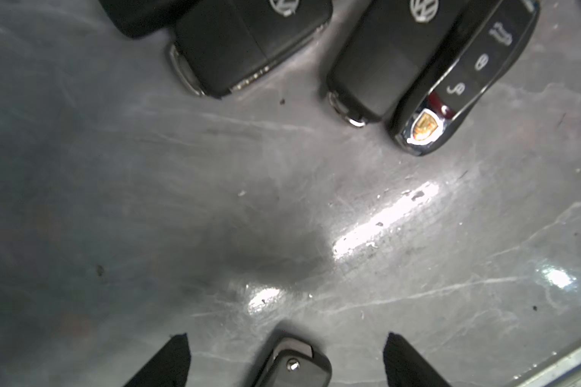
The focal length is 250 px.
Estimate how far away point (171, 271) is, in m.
0.132
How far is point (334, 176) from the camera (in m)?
0.130
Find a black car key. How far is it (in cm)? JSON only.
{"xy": [411, 14], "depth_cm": 10.5}
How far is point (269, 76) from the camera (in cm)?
12.0
